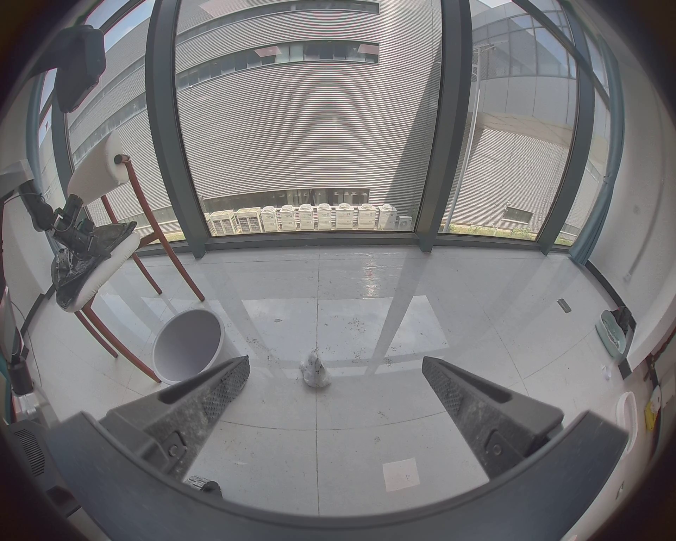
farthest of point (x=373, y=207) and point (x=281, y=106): point (x=373, y=207)
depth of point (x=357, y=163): 93.2 centimeters
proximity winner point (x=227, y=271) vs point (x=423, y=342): point (x=423, y=342)
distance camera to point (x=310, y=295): 82.0 centimeters
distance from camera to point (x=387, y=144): 86.5 centimeters
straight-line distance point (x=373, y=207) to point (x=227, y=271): 94.6 centimeters
